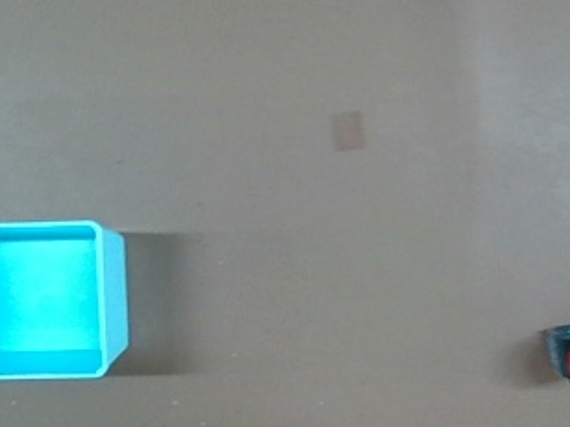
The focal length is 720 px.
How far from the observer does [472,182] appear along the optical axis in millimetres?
548

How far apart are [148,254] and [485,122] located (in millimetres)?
280

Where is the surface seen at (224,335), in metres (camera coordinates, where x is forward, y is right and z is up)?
(0.564, -0.046, -0.096)

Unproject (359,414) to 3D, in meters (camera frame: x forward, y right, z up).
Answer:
(0.551, 0.059, -0.159)

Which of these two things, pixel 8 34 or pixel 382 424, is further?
pixel 8 34

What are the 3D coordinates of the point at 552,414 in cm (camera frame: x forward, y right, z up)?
(53.5, 21.1, -15.9)

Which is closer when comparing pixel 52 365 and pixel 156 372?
pixel 52 365

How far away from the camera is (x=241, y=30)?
1.868 ft

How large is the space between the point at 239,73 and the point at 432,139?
6.14 inches

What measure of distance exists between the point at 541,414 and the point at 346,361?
0.525ft

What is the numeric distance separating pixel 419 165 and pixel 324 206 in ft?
0.260

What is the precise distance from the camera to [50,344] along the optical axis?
577 mm

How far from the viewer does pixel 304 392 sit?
21.90 inches

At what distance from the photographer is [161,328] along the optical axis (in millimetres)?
569

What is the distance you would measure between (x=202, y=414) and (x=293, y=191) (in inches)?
7.47

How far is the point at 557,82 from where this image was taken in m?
0.543

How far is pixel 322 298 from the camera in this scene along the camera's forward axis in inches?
21.93

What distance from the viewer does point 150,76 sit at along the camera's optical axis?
1.888 feet

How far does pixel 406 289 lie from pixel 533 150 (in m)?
0.146

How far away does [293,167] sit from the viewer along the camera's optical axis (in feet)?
1.845

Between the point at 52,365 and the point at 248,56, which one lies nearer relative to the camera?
the point at 52,365
